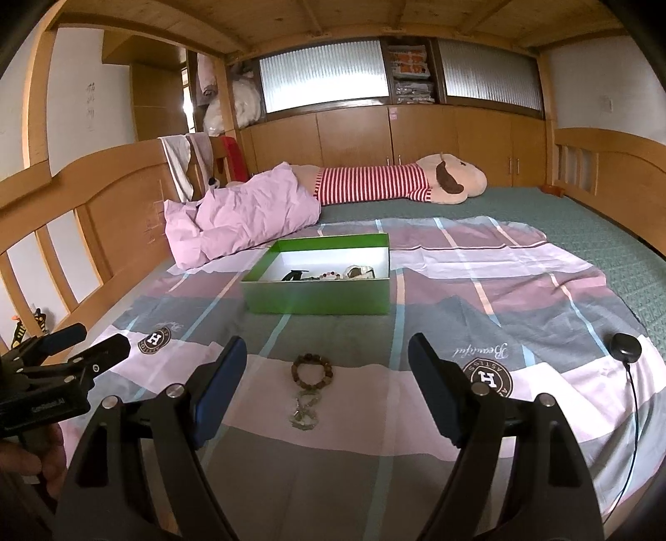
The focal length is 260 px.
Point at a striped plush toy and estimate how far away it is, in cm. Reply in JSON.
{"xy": [445, 179], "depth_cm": 97.6}
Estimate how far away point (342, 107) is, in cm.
117.1
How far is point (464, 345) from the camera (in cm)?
33.4
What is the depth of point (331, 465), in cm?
21.7
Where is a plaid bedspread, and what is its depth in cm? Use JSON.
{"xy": [486, 288], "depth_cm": 44.4}
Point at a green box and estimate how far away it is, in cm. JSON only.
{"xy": [267, 294], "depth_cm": 45.8}
